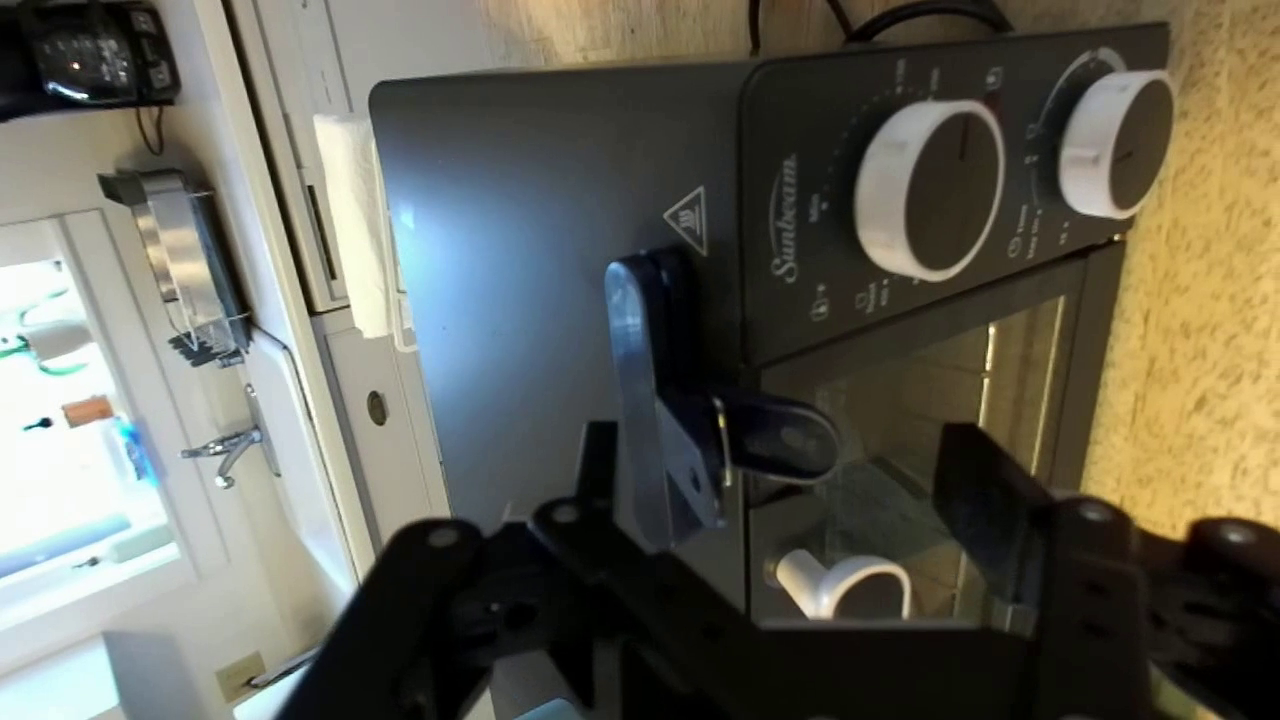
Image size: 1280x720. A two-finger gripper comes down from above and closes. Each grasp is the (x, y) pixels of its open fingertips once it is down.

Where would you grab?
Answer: [[611, 245], [757, 534]]

